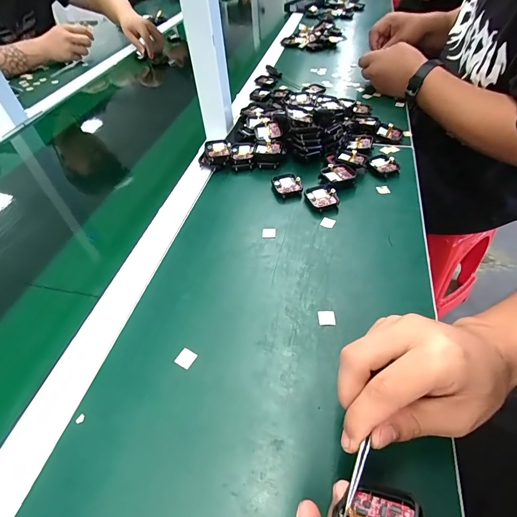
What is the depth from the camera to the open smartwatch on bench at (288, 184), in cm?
45.6
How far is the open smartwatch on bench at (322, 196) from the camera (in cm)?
43.3
